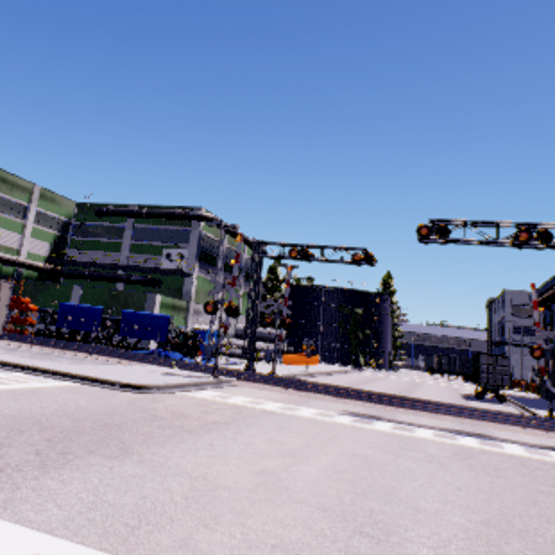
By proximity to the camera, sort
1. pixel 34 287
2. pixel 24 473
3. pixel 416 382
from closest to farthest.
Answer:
pixel 24 473
pixel 34 287
pixel 416 382

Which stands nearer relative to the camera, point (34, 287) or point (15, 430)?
point (15, 430)

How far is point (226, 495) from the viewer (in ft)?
32.9

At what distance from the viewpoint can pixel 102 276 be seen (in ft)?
196

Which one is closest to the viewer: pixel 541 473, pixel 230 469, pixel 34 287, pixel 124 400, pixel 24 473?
pixel 24 473

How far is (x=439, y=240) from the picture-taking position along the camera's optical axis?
29648 millimetres

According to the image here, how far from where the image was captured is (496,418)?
103 feet

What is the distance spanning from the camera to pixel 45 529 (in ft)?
23.4

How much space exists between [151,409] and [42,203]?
4725cm

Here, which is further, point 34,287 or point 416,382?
point 416,382

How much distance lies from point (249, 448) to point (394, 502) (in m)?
3.95

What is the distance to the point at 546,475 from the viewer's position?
17.5 meters

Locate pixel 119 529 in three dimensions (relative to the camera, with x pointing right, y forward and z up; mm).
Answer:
(-2028, 7598, -3033)

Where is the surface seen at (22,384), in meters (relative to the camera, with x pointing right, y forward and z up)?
(-8.73, 19.38, -3.55)

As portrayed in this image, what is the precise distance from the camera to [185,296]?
196 feet

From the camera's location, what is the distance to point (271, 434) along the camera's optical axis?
56.0 feet

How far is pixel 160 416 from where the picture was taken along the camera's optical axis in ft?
56.2

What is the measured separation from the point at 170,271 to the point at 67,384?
3631 centimetres

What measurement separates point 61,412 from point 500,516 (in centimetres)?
1001

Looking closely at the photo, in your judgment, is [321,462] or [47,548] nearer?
[47,548]

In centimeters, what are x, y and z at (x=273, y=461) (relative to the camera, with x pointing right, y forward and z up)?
(-23, 1340, -378)

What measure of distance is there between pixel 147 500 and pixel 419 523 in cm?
435

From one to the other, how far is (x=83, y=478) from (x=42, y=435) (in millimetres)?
3090
